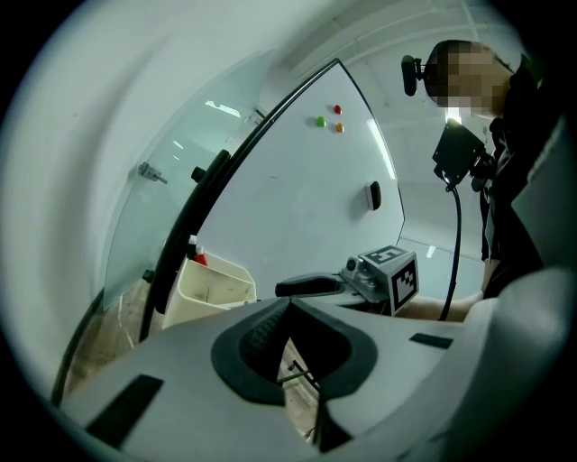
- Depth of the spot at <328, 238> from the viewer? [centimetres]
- That's 39.1 centimetres.
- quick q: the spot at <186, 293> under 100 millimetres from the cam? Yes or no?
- No.
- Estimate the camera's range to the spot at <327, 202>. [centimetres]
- That's 35.8 centimetres.
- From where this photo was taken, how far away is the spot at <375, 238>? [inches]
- Around 23.6 inches.
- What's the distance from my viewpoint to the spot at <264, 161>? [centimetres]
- It's roughly 24.3 centimetres from the lens.
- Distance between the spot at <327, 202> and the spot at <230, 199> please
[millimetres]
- About 248 millimetres, straight-line.
